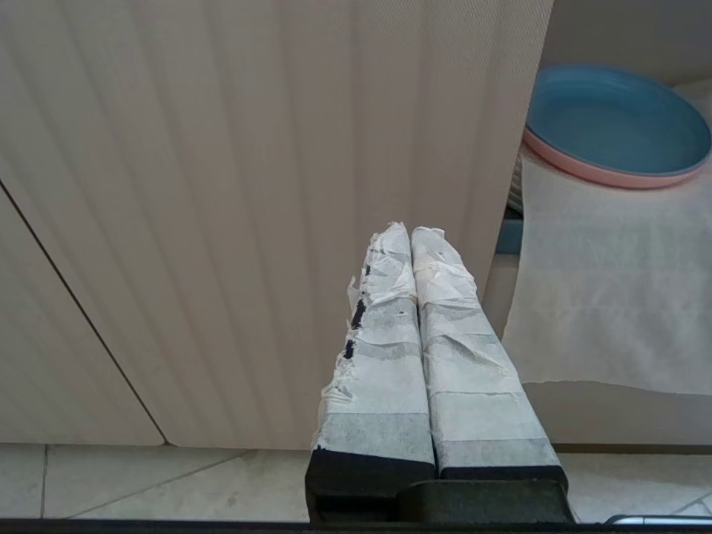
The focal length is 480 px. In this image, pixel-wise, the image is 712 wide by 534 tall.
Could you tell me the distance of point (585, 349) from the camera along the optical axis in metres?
0.51

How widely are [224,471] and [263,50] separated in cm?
62.1

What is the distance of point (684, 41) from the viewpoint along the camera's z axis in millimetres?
609

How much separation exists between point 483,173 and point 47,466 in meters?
0.78

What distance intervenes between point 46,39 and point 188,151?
10.5 cm

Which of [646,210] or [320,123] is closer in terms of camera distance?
[320,123]

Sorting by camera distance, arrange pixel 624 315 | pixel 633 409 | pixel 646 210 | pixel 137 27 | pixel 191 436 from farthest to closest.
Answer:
pixel 191 436, pixel 633 409, pixel 624 315, pixel 646 210, pixel 137 27

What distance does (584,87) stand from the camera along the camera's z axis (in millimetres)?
534

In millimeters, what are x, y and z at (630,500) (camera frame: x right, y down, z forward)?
(408, 346, 687)

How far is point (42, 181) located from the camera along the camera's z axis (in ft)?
1.25

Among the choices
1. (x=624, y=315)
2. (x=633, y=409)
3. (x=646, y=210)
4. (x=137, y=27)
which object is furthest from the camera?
(x=633, y=409)

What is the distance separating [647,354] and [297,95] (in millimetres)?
458

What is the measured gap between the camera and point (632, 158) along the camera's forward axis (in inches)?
18.14

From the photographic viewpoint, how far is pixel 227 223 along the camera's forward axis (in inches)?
15.75

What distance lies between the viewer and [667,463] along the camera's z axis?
71.8 centimetres

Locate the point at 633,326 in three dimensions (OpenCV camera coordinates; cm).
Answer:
(29.0, 6.2, 48.9)

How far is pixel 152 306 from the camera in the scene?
1.561 ft

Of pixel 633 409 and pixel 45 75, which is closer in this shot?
pixel 45 75

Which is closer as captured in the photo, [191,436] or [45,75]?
[45,75]

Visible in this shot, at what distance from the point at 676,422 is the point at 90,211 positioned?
72.9cm

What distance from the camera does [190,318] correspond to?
486mm

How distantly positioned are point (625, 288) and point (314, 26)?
0.37 metres

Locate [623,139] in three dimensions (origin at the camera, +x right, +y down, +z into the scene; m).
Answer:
(0.275, -0.131, 0.484)
